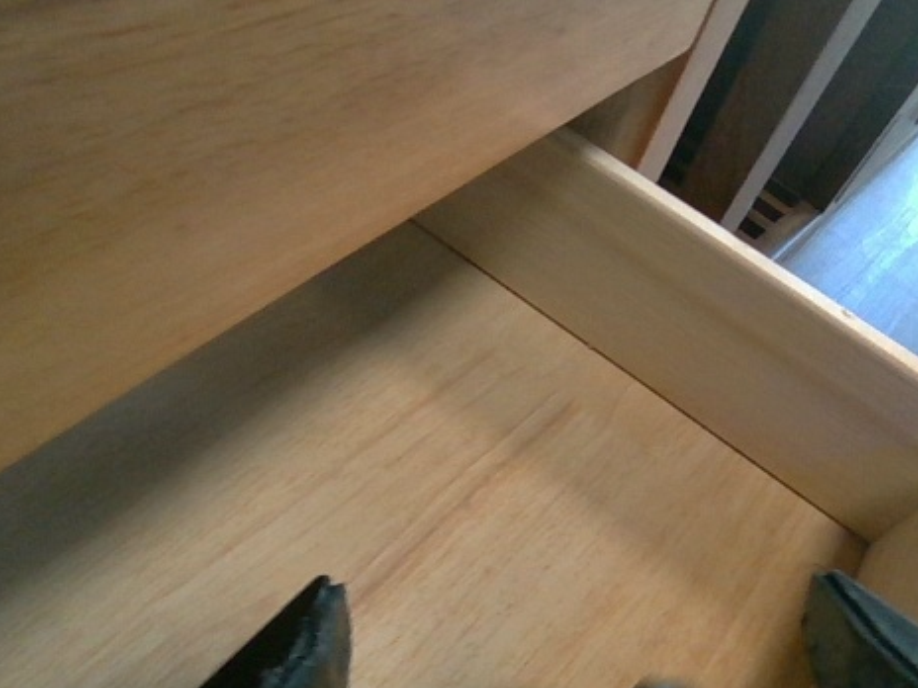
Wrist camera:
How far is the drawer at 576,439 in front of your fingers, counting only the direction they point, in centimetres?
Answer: About 17.6 cm.
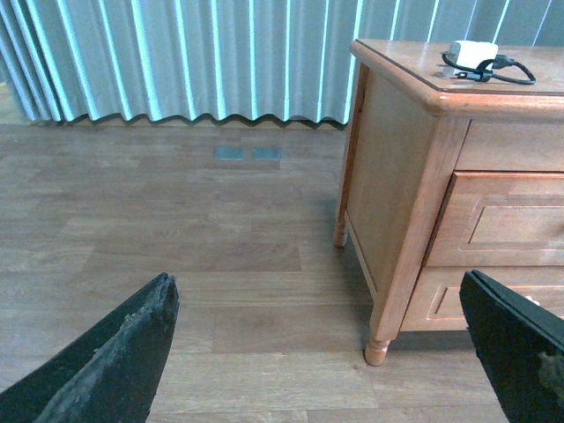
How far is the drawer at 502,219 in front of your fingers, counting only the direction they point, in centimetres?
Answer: About 30.3 cm.
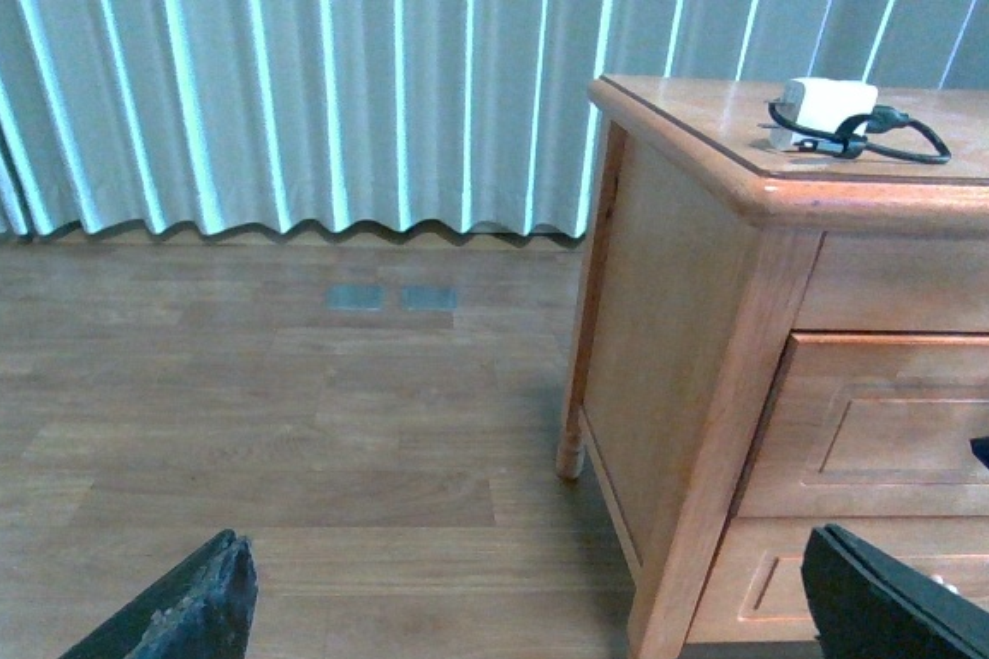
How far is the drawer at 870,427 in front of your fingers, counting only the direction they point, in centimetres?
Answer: About 30.1 cm.
